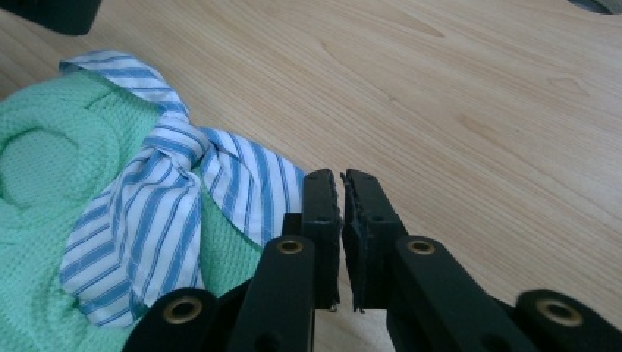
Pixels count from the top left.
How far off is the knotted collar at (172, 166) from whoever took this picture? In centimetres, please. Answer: The depth is 13.2 centimetres.
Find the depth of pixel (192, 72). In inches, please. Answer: Maybe 7.2 inches.
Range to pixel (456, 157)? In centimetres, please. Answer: It's 15.4 centimetres away.
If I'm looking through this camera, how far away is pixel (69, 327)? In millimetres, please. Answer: Around 114 millimetres.
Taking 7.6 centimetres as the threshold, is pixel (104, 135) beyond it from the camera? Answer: yep
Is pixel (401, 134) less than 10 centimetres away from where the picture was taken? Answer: nope
